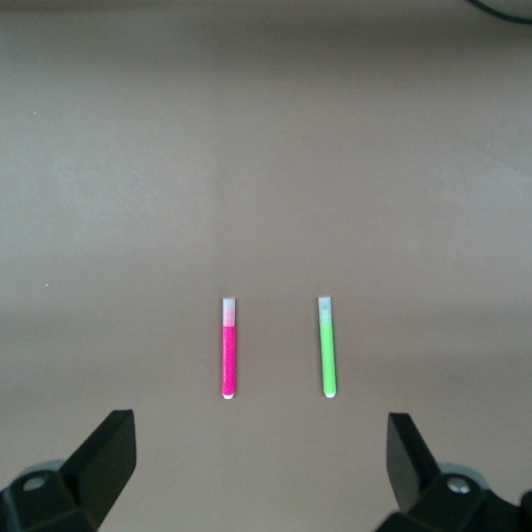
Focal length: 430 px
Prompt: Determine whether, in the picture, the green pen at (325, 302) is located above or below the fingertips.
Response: above

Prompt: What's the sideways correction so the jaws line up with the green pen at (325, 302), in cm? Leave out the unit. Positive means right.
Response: 5.5

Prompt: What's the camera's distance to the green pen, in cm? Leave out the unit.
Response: 55.7

